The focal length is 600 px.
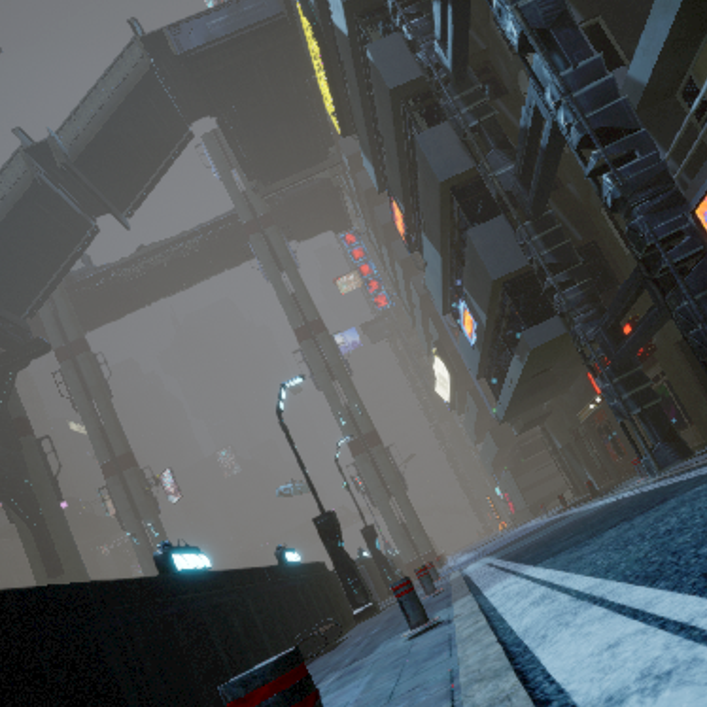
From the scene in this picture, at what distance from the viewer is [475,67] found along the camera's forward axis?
1756cm

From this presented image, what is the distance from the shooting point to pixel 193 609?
7818mm

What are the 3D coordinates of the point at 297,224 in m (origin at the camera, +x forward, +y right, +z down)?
(51.94, -3.95, -9.99)

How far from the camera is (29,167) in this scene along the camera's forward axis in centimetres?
3001

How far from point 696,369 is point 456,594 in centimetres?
863

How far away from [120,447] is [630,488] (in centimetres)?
3770

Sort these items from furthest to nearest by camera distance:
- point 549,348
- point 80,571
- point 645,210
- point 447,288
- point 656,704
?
1. point 80,571
2. point 447,288
3. point 549,348
4. point 645,210
5. point 656,704

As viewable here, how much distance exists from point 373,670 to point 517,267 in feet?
38.8

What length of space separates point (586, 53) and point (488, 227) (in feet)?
18.7

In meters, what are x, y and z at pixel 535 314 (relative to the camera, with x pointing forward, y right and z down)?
(15.16, 4.71, -0.96)

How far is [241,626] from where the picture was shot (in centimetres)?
891

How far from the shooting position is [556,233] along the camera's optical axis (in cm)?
1410

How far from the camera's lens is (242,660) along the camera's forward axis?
27.3 feet

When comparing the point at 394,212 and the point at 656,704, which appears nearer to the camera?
the point at 656,704

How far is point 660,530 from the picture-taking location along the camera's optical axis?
4.57 meters

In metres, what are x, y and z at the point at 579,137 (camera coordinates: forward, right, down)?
(9.83, 3.68, -3.44)

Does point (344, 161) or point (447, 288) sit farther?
point (344, 161)

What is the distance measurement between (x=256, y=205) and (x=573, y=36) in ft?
129

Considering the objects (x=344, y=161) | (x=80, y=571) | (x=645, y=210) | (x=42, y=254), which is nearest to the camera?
(x=645, y=210)

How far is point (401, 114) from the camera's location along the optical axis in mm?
18200

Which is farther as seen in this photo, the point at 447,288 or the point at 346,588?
the point at 447,288

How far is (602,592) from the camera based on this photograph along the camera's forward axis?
131 inches

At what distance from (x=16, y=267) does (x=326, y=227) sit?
86.8 feet
